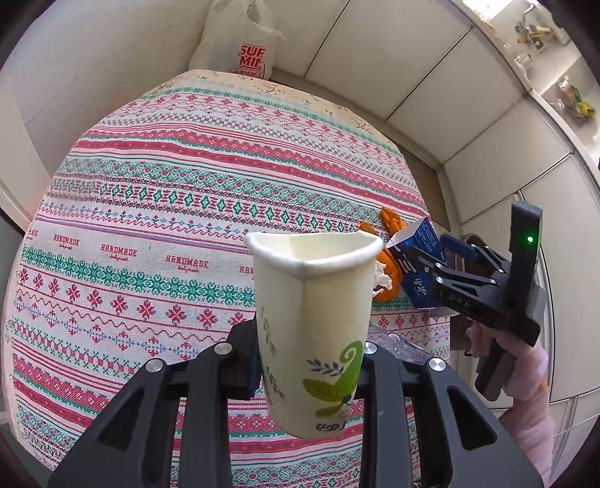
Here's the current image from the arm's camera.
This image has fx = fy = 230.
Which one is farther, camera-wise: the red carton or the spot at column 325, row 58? red carton not found
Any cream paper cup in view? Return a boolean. true
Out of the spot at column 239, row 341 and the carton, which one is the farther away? carton
